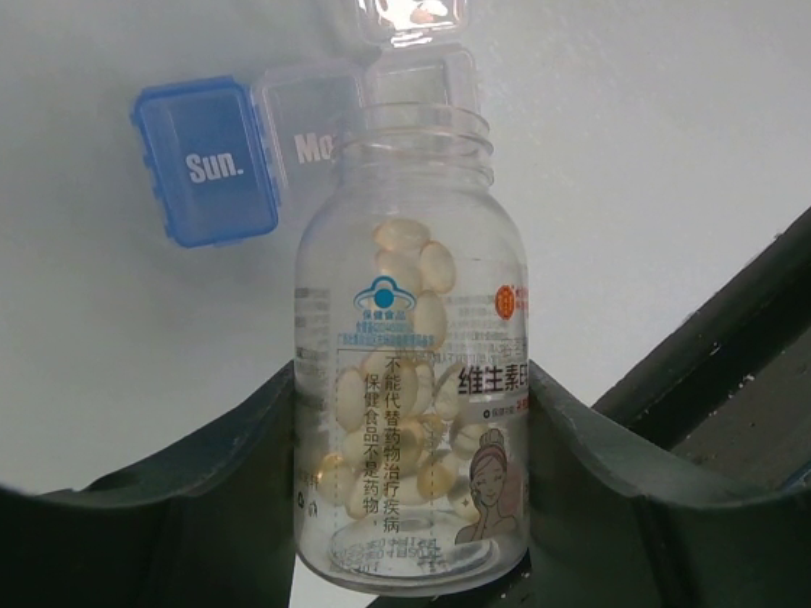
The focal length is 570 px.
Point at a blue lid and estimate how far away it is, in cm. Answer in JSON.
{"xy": [203, 138], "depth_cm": 13.8}
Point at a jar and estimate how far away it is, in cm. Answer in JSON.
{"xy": [412, 495], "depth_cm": 10.4}
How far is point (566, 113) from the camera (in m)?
0.18
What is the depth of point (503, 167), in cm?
18.0
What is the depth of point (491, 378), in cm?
10.9
